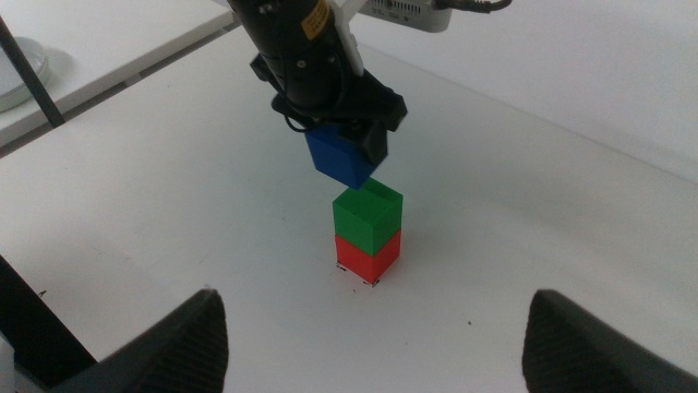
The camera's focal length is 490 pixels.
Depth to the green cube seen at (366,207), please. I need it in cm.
46.5 cm
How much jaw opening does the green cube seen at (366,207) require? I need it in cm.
7.0 cm
